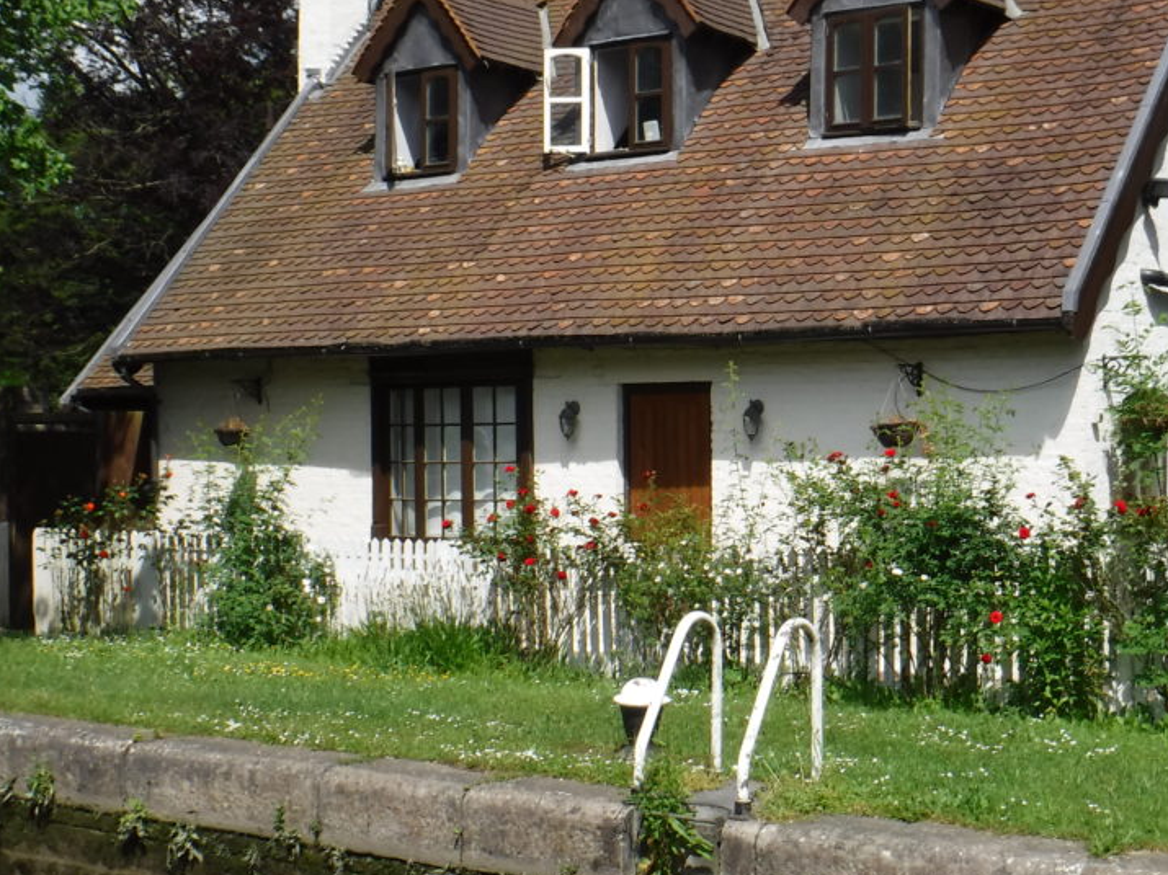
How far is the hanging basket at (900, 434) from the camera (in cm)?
1241.4
